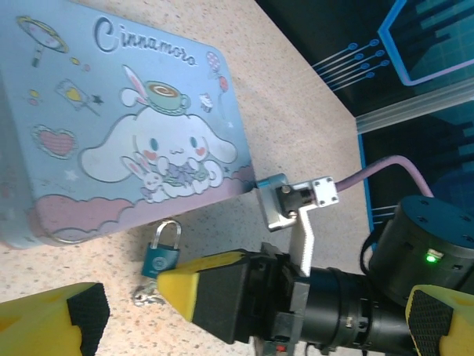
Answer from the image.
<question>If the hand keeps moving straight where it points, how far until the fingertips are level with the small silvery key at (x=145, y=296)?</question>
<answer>0.106 m</answer>
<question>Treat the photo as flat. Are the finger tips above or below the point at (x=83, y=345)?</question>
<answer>Above</answer>
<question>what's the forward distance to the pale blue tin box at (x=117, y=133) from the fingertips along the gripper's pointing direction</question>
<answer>0.100 m</answer>
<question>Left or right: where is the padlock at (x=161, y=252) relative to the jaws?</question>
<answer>Left</answer>
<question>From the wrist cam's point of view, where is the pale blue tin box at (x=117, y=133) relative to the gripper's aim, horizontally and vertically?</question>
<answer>Left 0.079 m, up 0.021 m</answer>
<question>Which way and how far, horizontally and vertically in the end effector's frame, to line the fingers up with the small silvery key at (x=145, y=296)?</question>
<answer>Left 0.087 m, down 0.113 m</answer>
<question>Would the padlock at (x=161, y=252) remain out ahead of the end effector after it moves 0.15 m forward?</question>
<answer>Nope</answer>
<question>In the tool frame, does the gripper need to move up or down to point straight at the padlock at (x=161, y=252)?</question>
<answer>Down</answer>
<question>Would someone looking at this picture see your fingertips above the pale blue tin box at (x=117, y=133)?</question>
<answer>Nope</answer>
